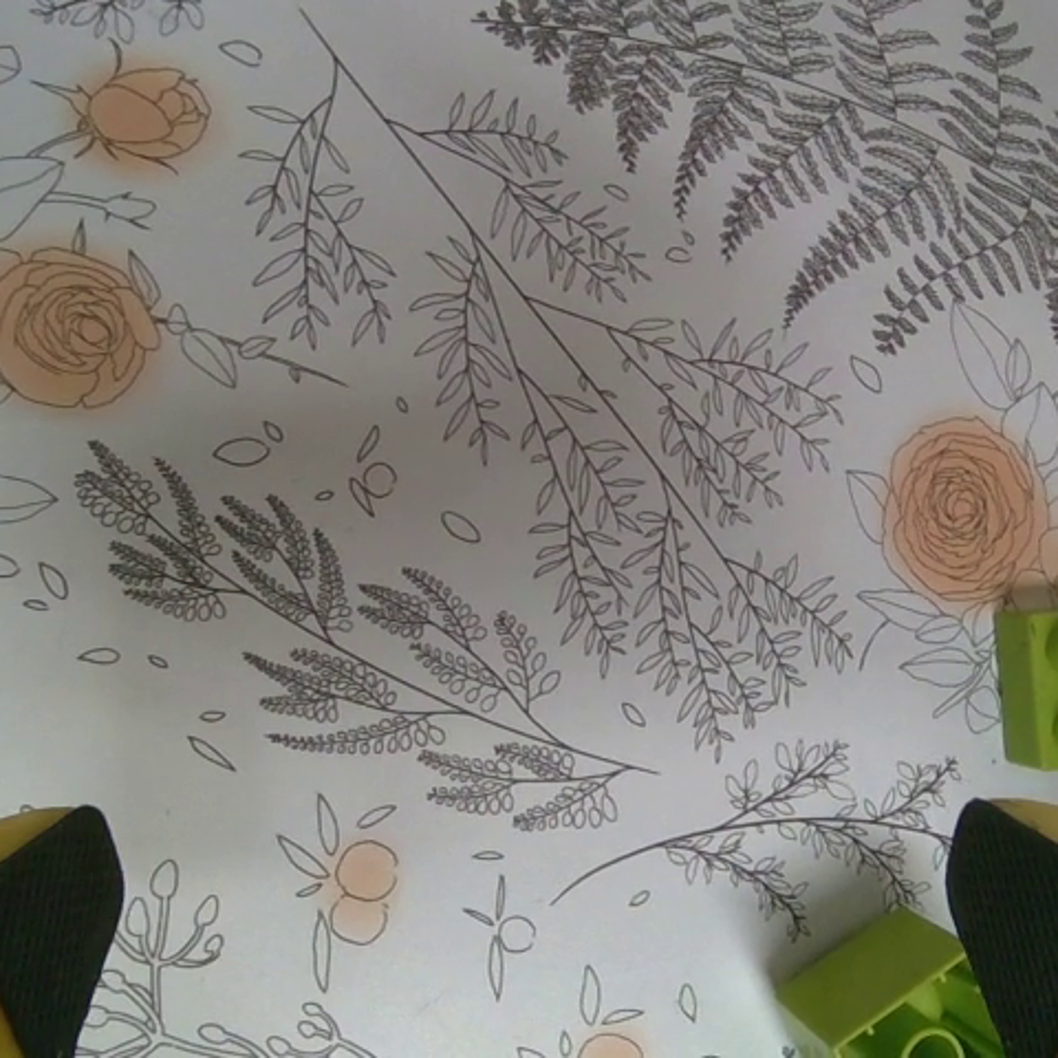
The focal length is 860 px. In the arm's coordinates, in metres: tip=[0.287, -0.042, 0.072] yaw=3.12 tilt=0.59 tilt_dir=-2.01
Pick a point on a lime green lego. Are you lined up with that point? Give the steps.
Lime green lego: pixel (895, 992)
Spot straight below the gripper: (439, 754)
Error right in the image ≈ 0.075 m
Error up in the image ≈ -0.042 m
Image right, in the arm's axes = (cos(yaw), sin(yaw)) = (cos(3.12), sin(3.12)) = (-1.000, 0.022)
Image up, in the arm's axes = (-sin(yaw), cos(yaw)) = (-0.022, -1.000)
Move = error right × image right + error up × image up = 0.075 × (-1.000, 0.022) + (-0.042) × (-0.022, -1.000) = (-0.074, 0.044) m
Goal = tip + move = (0.287, -0.042) + (-0.074, 0.044) = (0.213, 0.002) m
Distance to move = √((-0.074)² + 0.044²) = 0.086 m
Lined up (within 0.02 m)? 0.086 ≥ 0.02, so no
